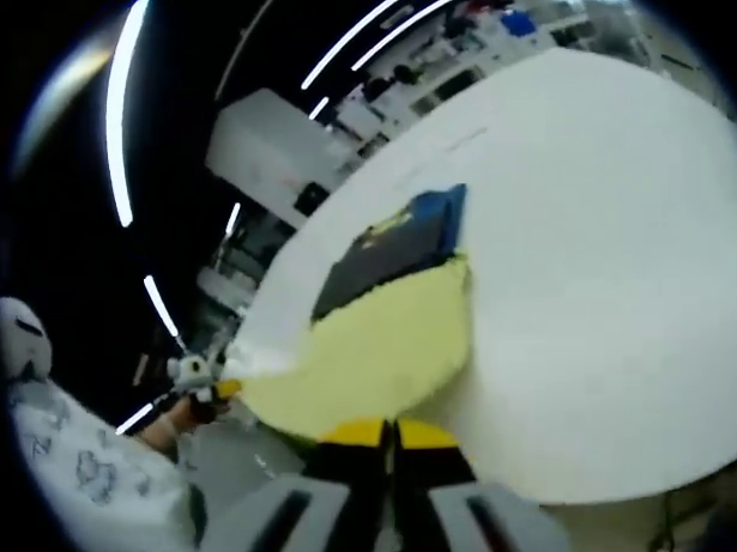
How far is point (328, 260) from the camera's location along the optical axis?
0.682 m

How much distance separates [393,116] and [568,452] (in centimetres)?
262.3

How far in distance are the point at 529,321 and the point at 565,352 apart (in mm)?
42

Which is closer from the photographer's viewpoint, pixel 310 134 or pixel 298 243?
pixel 298 243

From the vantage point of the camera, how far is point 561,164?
0.214 meters

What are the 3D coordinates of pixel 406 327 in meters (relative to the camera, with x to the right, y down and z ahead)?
(0.040, 0.054, 0.257)

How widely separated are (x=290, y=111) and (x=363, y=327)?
366.0 cm

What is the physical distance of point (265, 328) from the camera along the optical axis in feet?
2.885

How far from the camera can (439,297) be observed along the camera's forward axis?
9.70 inches

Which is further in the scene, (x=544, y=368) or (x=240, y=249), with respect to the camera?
(x=240, y=249)

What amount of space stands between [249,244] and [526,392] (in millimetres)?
6030

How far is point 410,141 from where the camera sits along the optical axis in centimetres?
83.0

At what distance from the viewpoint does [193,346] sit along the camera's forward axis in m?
4.586

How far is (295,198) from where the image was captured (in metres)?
3.065

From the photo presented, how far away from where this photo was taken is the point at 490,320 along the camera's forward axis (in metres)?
0.196

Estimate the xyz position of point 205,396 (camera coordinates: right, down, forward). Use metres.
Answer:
(-0.293, 0.202, 0.337)

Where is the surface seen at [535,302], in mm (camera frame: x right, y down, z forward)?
(133, 18, 170)

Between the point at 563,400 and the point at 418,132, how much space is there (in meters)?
0.969

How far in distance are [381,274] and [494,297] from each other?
0.598 feet

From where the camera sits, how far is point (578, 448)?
0.082m

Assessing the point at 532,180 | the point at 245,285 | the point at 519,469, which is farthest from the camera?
the point at 245,285

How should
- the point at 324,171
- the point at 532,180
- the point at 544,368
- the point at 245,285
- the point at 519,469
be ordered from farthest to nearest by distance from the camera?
the point at 245,285 → the point at 324,171 → the point at 532,180 → the point at 544,368 → the point at 519,469
